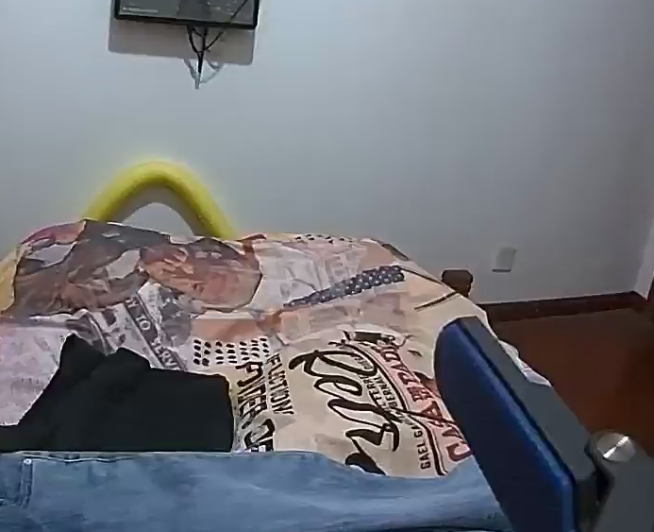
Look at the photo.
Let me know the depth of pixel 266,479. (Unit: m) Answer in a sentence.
The distance between the camera and pixel 266,479 comes out to 0.542 m.
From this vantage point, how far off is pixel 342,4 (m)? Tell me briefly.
Pixel 342,4 appears at a camera distance of 1.607 m.
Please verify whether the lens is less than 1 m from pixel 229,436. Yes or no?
Yes.
